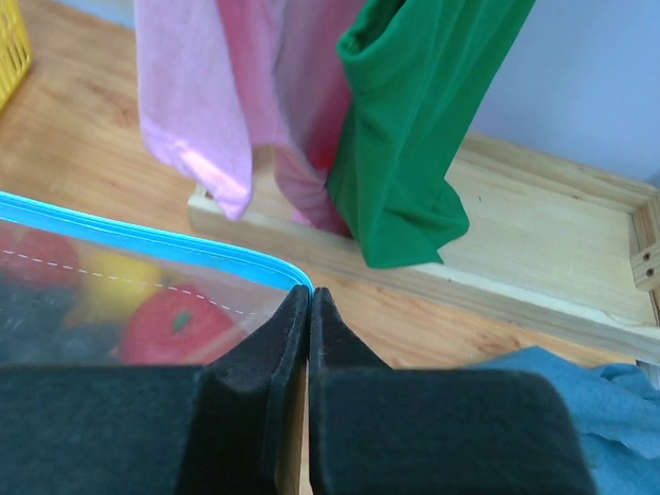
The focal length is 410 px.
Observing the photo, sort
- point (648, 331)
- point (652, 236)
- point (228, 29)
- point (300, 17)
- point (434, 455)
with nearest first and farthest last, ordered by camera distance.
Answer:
1. point (434, 455)
2. point (228, 29)
3. point (300, 17)
4. point (648, 331)
5. point (652, 236)

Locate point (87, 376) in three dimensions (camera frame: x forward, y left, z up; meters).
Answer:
(0.033, 0.020, -0.010)

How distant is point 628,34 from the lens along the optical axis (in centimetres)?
43.8

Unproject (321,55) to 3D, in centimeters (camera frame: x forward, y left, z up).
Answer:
(27.2, 0.6, 12.8)

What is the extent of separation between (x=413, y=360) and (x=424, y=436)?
1.333ft

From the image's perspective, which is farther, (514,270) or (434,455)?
(514,270)

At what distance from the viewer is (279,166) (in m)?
0.33

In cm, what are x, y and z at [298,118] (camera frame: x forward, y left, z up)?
(31.1, 2.4, 9.8)

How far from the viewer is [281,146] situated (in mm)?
266

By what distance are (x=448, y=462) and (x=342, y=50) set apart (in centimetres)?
18.6

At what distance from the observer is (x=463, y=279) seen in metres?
0.41

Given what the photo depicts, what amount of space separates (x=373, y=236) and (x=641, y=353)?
1.126 feet

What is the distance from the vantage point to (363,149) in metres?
0.25

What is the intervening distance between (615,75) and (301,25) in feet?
1.40

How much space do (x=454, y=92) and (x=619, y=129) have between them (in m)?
0.31

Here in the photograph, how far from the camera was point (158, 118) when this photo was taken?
0.814 ft

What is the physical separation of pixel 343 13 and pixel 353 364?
23.3 cm

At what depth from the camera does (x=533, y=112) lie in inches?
21.25

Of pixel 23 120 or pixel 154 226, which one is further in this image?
pixel 23 120

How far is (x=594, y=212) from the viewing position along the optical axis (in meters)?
0.57

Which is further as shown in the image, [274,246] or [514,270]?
[514,270]

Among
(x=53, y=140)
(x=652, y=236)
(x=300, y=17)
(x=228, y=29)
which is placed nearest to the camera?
(x=228, y=29)

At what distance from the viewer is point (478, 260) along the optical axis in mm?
491
